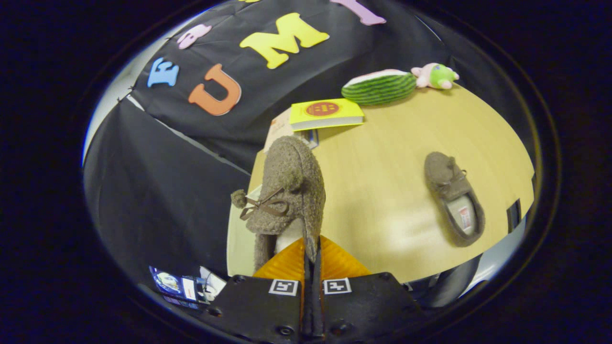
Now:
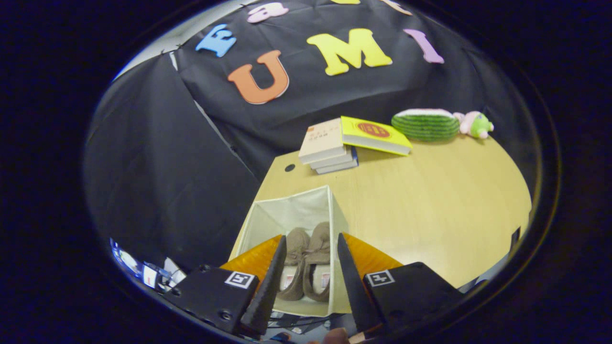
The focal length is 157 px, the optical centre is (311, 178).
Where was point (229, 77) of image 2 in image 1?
[189, 100]
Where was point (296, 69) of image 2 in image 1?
[242, 74]
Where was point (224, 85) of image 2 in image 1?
[189, 108]
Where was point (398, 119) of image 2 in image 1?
[345, 91]
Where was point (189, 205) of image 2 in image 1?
[201, 215]
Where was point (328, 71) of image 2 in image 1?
[270, 66]
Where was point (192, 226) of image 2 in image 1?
[211, 231]
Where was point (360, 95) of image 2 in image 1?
[307, 76]
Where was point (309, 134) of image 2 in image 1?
[272, 128]
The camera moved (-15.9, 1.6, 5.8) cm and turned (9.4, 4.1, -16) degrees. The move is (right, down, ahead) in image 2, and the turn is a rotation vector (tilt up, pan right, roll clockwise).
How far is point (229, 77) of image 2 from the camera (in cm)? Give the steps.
In image 1: (189, 100)
Lens distortion: too large to triangulate
Depth ≈ 61.1 cm
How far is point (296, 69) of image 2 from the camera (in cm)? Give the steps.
In image 1: (242, 74)
Lens distortion: too large to triangulate
Depth ≈ 58.2 cm
